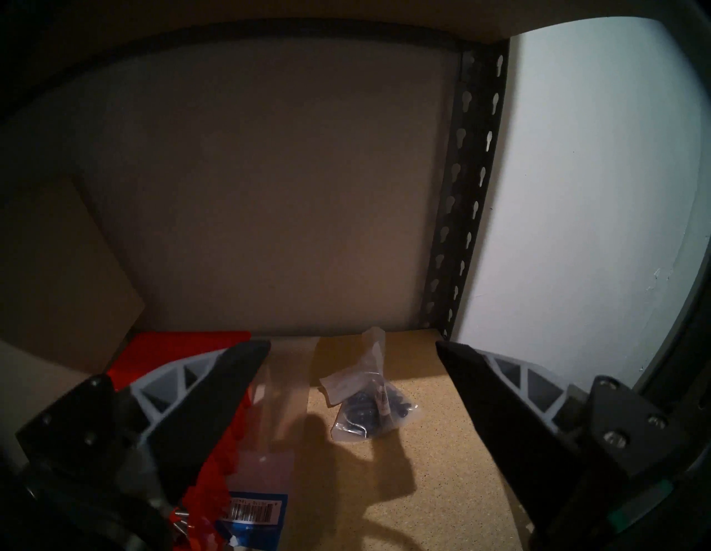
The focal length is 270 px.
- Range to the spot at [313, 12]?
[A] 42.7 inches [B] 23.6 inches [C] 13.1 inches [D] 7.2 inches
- D
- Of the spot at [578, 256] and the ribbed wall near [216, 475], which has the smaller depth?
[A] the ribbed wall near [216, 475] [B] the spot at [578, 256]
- A
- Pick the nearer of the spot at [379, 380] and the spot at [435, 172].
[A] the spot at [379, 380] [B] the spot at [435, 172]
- A
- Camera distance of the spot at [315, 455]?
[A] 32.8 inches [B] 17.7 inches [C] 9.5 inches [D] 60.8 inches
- C
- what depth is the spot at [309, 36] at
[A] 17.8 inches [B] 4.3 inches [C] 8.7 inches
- C
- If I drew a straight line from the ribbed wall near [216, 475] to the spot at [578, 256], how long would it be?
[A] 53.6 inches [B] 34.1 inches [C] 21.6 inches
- C
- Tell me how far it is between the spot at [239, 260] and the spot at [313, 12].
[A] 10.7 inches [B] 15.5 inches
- A
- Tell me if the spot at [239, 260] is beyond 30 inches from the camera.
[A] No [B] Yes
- A
